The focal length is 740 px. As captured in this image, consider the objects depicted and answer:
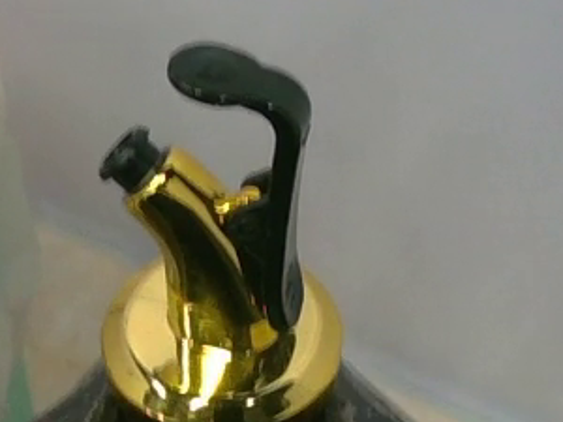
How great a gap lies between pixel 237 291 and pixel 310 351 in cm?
1.7

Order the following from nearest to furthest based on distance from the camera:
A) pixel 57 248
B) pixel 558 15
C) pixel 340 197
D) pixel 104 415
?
pixel 104 415 < pixel 558 15 < pixel 340 197 < pixel 57 248

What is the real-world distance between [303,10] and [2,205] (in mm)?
173

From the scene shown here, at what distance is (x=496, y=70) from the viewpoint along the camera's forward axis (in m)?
0.309

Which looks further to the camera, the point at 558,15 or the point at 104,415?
the point at 558,15

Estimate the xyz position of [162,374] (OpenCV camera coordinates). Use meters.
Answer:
(-0.017, 0.023, 0.103)

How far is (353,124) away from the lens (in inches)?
14.19

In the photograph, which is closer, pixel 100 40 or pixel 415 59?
pixel 415 59

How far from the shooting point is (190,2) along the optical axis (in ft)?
1.168

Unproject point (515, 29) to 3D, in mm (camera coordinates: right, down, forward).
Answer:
(91, -70, 295)

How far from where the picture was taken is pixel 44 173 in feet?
1.637

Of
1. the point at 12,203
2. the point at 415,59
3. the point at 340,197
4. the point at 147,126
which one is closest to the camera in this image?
the point at 12,203

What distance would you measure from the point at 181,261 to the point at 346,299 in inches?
14.08

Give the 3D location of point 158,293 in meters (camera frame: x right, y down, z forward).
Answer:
(-0.019, 0.013, 0.111)

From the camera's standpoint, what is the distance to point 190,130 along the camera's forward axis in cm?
41.2

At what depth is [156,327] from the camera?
10.8 cm

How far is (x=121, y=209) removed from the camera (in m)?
0.487

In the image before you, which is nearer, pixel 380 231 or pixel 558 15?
pixel 558 15

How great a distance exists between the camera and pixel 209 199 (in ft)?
0.299

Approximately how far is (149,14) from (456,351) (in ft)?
0.834

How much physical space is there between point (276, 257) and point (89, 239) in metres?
0.428

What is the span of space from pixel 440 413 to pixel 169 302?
0.374m

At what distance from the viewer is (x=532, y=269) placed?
1.208 feet
